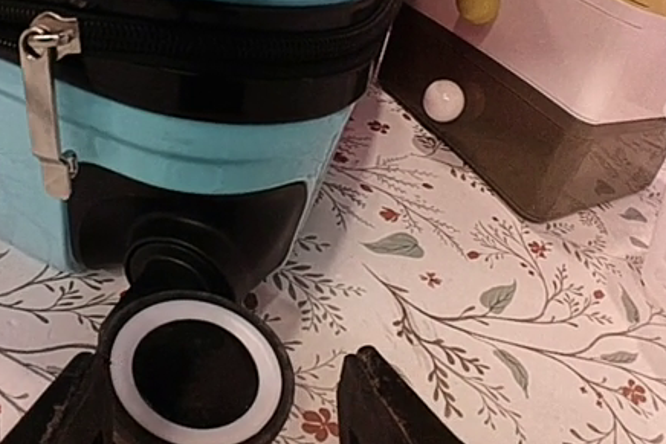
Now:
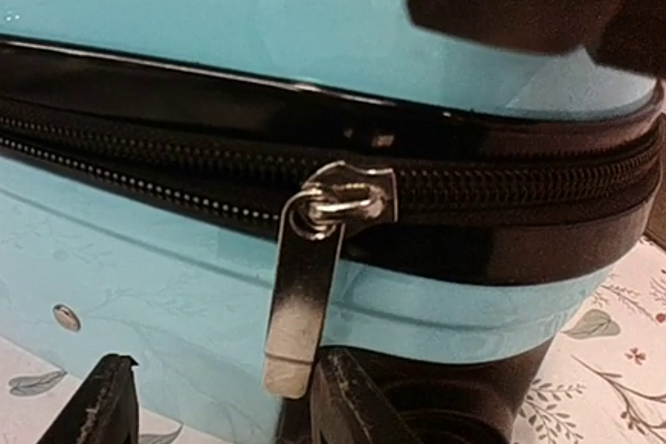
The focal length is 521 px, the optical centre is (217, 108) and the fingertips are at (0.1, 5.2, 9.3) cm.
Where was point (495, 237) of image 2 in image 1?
[161, 77]
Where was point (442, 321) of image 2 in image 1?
[144, 144]
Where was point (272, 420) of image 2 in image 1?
[60, 227]
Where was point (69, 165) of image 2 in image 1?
out of view
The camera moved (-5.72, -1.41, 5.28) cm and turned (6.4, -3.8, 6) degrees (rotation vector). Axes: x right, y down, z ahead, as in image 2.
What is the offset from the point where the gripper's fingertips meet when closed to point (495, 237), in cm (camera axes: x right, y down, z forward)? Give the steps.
Match in image 1: (161, 77)
Lens distortion: too large to triangulate
Estimated depth ≈ 7.5 cm
Right of the camera ≈ 4.6 cm
Down from the camera ≈ 2.1 cm
Offset = (right, down, depth) − fingertips = (4.6, 2.1, 7.5) − (0.1, 5.2, 9.3) = (4.5, -3.1, -1.8) cm
Between the fingers? no
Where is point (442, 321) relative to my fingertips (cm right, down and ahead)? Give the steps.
Match in image 1: (144, 144)
Lens distortion: too large to triangulate
Estimated depth ≈ 8.8 cm
Right of the camera ≈ 4.3 cm
Down from the camera ≈ 4.1 cm
Offset = (right, down, depth) − fingertips = (4.3, 4.1, 8.8) − (0.1, 5.2, 9.3) = (4.2, -1.1, -0.5) cm
Between the fingers? maybe
